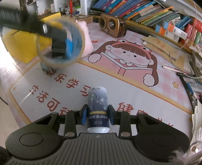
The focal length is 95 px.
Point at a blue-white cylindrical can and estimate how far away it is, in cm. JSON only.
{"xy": [98, 109], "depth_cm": 11.4}
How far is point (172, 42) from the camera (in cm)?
33.1
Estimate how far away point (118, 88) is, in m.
0.20
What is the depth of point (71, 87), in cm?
19.6
